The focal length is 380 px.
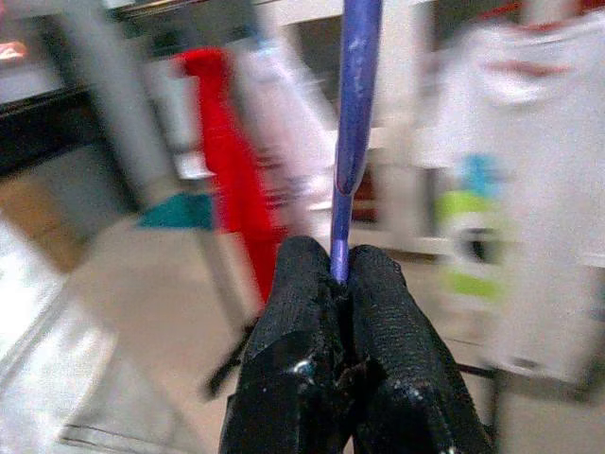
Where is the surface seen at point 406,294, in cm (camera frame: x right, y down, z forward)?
(2.0, 1.4, 7.5)

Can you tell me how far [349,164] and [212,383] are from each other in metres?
1.005

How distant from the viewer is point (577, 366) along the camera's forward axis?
0.744m

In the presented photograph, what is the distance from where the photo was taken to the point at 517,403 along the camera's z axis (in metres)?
0.832

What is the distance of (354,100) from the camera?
7.1 cm

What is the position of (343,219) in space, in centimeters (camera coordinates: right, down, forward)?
(0.9, -0.1, 8.9)

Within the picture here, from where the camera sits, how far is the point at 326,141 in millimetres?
586

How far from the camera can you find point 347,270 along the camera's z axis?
8.6 cm

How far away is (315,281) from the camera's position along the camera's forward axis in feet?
0.248

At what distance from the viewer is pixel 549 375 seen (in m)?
0.760

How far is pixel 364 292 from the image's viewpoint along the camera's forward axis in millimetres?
73

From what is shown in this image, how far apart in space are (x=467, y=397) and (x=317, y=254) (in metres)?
0.041

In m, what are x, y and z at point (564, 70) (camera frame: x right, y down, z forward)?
(0.333, -0.193, 0.484)

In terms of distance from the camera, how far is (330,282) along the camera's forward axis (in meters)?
0.078
